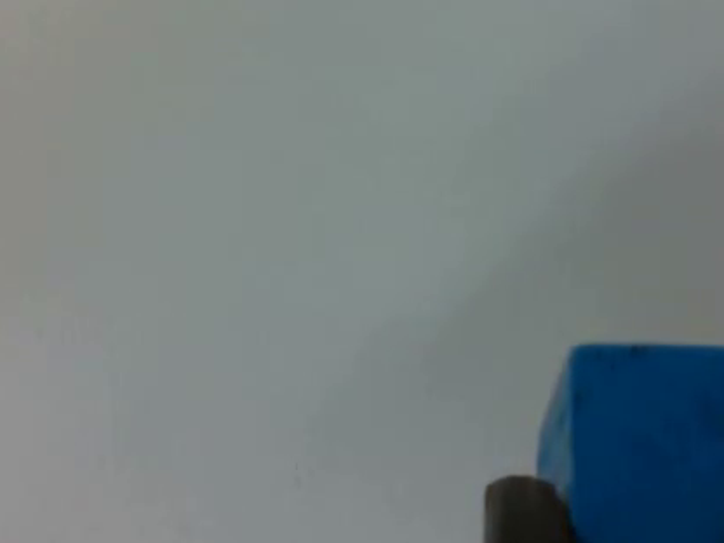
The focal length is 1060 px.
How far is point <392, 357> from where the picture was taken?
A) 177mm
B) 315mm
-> B
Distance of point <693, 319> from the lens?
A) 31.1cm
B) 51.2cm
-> A
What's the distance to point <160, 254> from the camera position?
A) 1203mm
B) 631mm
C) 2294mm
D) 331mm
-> D
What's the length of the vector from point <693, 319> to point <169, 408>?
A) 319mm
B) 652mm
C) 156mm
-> C
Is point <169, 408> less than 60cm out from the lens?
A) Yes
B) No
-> A
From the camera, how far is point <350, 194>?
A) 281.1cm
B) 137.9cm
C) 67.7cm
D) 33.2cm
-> D
